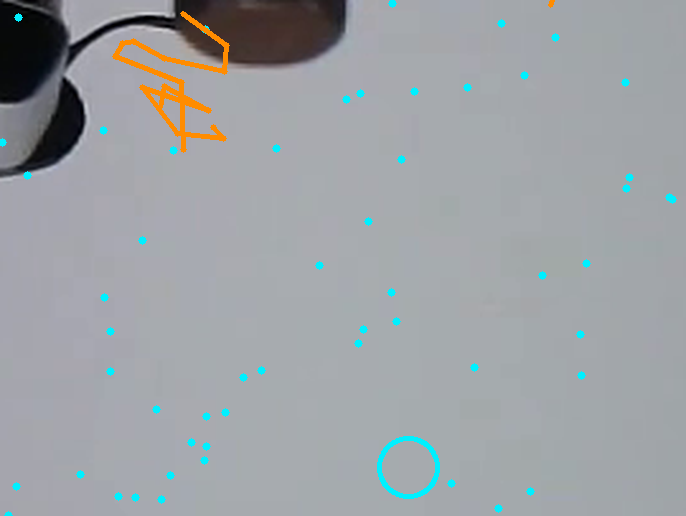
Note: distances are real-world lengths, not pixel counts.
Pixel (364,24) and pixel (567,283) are 0.20 m apart.
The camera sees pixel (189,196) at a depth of 0.71 m.
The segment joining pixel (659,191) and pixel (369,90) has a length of 0.19 m.
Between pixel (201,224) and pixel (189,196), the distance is 0.02 m.
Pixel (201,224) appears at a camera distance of 0.71 m.
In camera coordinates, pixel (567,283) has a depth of 0.74 m.
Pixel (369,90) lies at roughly 0.75 m from the camera.
